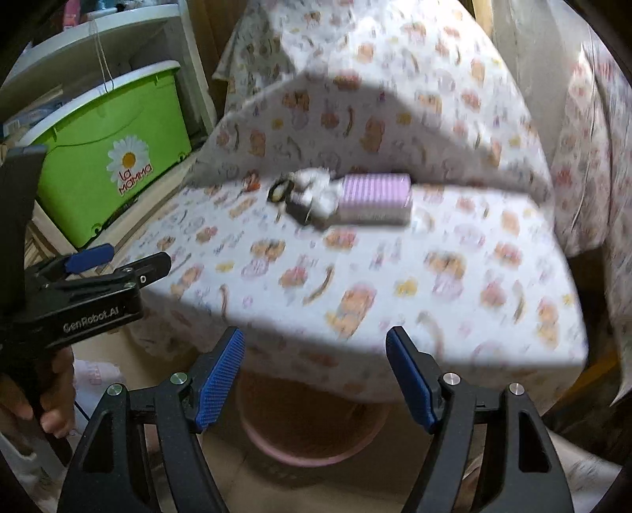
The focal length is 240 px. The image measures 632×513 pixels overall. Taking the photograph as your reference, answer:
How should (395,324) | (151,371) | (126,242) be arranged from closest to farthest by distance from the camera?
(395,324) < (126,242) < (151,371)

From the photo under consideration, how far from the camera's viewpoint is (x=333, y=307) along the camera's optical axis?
178 millimetres

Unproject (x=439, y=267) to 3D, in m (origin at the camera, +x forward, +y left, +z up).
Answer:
(0.186, -0.104, -0.001)

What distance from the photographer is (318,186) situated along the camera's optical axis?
0.874ft

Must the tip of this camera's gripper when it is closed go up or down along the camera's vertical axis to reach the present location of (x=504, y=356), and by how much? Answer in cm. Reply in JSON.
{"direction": "down", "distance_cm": 2.6}

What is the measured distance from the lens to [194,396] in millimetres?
64

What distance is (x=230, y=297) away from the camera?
0.20 metres

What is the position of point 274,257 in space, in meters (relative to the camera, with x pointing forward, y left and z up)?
(0.230, 0.039, 0.008)

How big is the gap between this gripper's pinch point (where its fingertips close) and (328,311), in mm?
49

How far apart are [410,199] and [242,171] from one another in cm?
27.3

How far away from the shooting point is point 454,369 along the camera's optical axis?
134mm

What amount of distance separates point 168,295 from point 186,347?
31.7 cm

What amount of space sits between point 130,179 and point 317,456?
61.4cm

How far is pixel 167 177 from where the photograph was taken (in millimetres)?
457

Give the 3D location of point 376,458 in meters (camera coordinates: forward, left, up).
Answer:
(0.382, -0.130, -0.411)

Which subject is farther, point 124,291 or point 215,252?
point 215,252

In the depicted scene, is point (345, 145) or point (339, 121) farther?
point (345, 145)

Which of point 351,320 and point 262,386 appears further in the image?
point 262,386

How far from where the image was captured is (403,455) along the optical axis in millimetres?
374

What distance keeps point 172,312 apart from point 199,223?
5.05 inches

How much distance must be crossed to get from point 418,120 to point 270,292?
0.25 m

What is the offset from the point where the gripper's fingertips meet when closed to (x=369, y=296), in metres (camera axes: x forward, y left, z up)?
(0.051, -0.040, 0.013)

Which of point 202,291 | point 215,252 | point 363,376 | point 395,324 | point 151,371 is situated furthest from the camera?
point 151,371

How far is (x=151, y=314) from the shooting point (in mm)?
365

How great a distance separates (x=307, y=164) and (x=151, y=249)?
25.5cm

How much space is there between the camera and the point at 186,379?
69mm

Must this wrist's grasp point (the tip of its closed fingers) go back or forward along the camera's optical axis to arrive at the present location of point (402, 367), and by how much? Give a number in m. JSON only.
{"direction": "back", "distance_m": 0.041}
